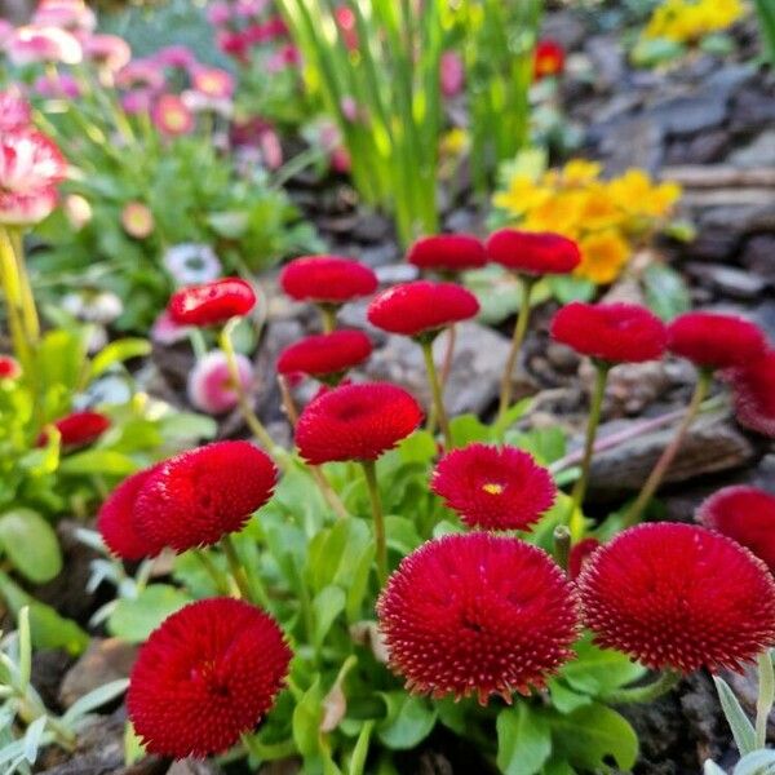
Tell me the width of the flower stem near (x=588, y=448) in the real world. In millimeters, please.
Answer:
3mm
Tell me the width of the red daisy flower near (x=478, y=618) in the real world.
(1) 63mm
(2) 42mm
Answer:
(2) 42mm
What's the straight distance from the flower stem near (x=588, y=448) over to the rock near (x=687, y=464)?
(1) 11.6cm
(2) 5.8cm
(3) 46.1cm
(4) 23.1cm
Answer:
(2) 5.8cm
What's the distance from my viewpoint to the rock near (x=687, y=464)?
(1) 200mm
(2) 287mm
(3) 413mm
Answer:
(3) 413mm
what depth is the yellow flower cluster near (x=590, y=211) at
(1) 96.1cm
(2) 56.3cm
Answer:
(2) 56.3cm
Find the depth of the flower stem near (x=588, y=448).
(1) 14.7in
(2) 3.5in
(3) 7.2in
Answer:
(1) 14.7in
